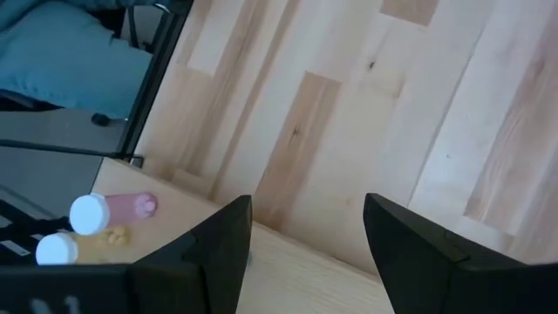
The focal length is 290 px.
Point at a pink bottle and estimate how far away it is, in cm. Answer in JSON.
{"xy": [99, 212], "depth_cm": 18.9}
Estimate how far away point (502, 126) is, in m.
0.240
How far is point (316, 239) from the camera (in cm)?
26.4
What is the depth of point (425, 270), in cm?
6.8
